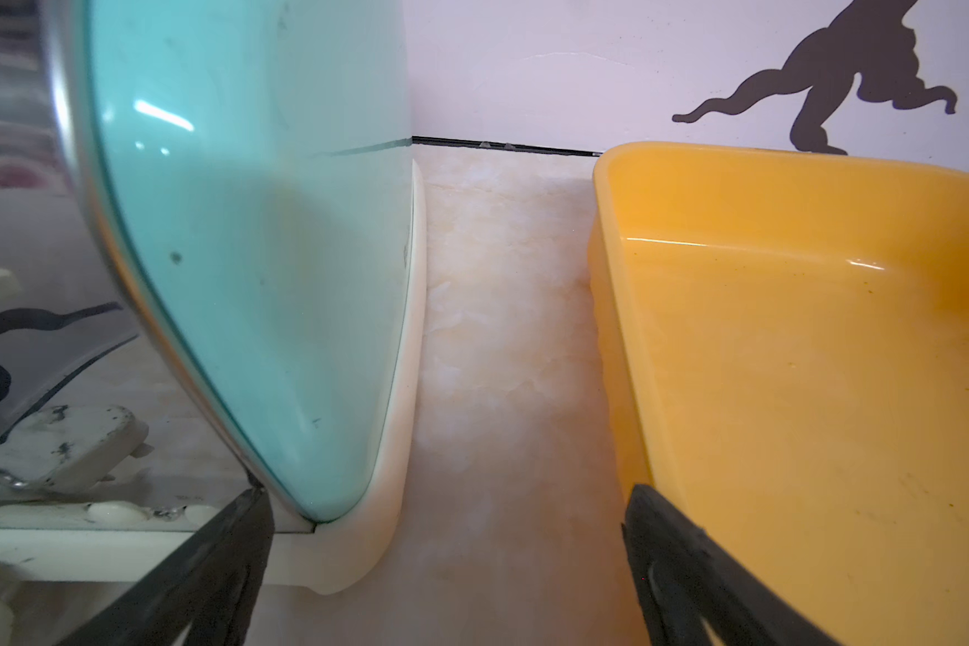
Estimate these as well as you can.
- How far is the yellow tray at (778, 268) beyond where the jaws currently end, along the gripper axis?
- ~16.7 cm
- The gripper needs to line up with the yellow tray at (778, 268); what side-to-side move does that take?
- Right 22.6 cm
